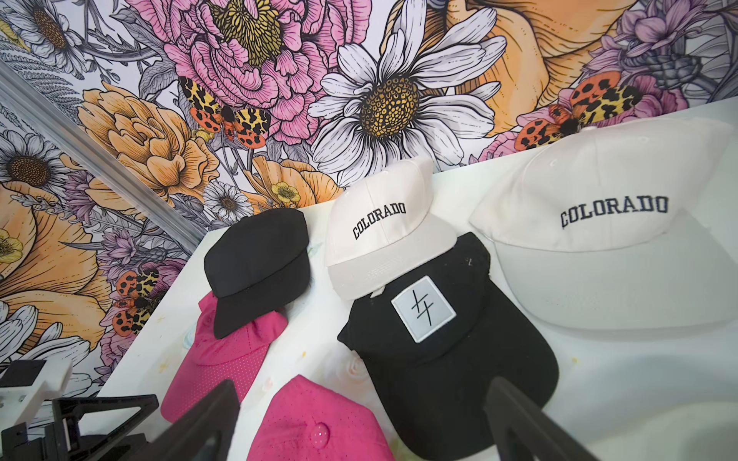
which way sideways does the fabric at pixel (316, 425) need to go in the picture to line up with the gripper?
Right.
The gripper should back off from the black cap at pixel (431, 377); which way should it move sideways?
Left.
Does moving the gripper forward 5.3 centimeters result in the fingertips passing the black cap at pixel (431, 377)?
Nope.
